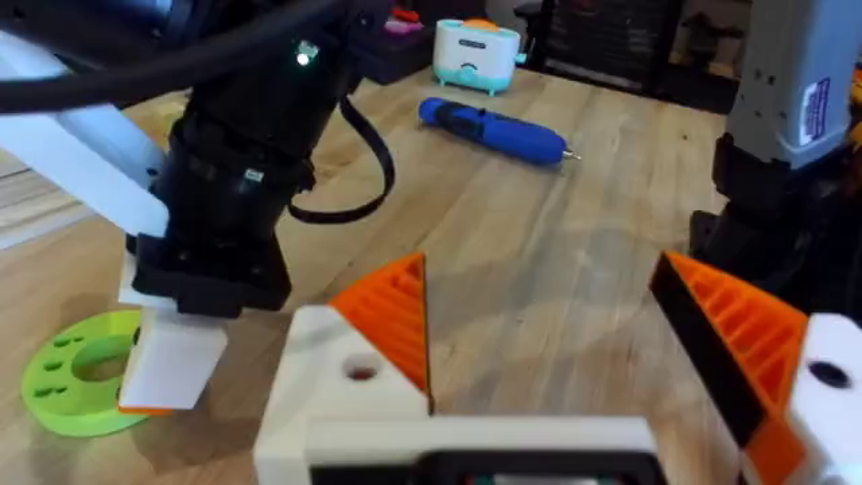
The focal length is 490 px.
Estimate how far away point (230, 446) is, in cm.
29.2
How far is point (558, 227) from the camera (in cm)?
51.7
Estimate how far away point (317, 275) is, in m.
0.418
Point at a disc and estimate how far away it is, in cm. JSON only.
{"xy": [74, 392], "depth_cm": 28.8}
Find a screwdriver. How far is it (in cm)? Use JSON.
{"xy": [499, 130], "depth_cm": 61.6}
